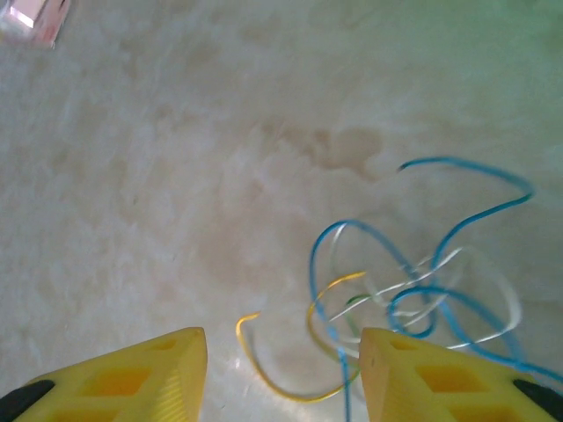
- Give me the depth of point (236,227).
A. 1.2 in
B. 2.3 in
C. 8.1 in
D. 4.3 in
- C. 8.1 in
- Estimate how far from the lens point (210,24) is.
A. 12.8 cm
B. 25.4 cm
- B. 25.4 cm
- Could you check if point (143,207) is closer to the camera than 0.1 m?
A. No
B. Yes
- A. No
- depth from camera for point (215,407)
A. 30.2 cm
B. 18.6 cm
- B. 18.6 cm
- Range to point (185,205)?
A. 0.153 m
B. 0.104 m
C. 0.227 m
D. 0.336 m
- C. 0.227 m
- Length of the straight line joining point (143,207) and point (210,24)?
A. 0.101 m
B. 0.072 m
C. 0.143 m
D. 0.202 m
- C. 0.143 m
